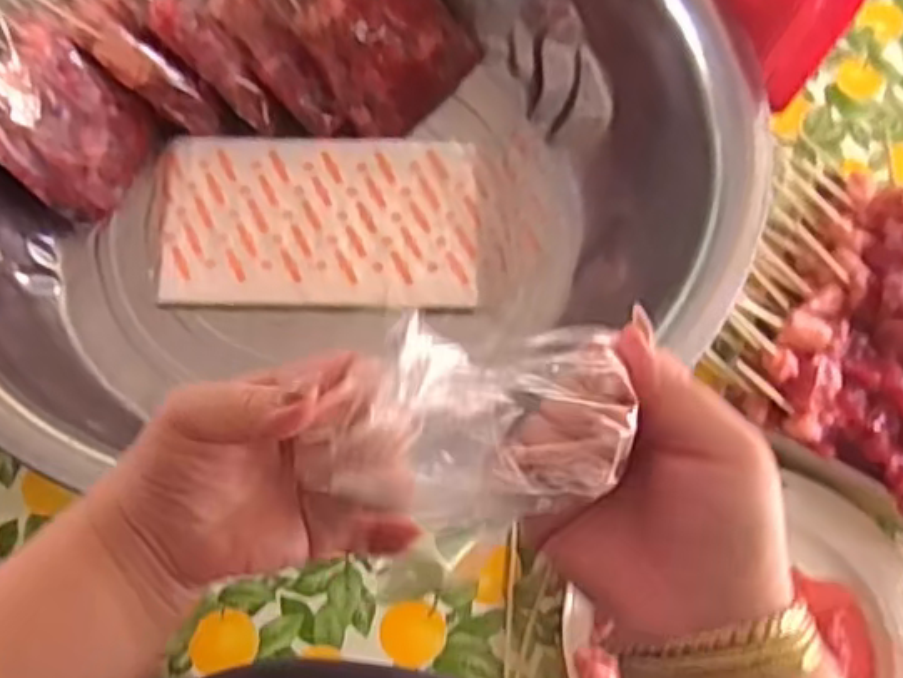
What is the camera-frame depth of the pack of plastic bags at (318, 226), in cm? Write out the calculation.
Edges: (158, 222), (481, 222)
True size parallel to the image plane ≈ 26.4 cm
Apparent size = 481 - 158 = 323 px
Focal length ≈ 950 px
Depth = focal length · true size / apparent size = 950 · 26.4 / 323 = 77.6 cm
